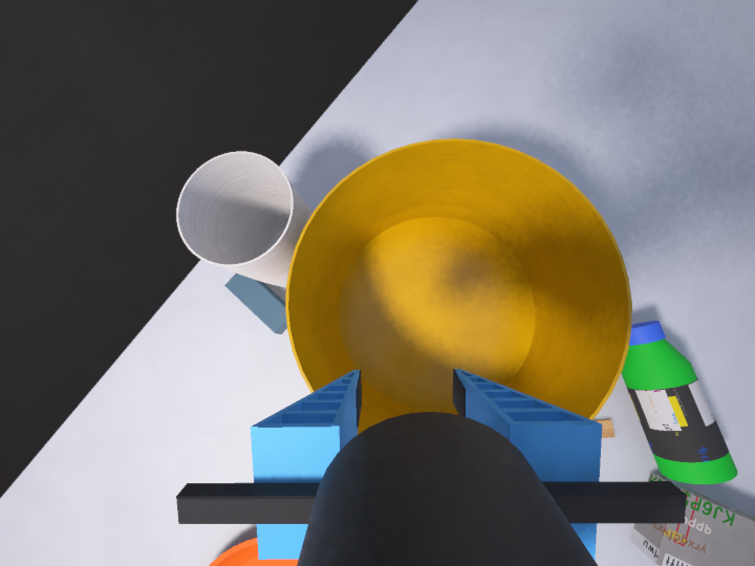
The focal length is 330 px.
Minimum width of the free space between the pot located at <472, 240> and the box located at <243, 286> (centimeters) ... 3.7
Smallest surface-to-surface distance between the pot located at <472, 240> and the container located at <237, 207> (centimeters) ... 0.7
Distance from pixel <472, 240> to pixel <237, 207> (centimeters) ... 21.0
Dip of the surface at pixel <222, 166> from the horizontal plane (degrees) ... 90
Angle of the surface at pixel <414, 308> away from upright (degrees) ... 90
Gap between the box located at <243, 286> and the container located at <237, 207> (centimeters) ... 0.7
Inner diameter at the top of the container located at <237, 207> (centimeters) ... 7.4
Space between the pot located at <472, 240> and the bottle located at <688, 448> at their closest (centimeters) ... 5.7
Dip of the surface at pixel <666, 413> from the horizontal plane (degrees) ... 42
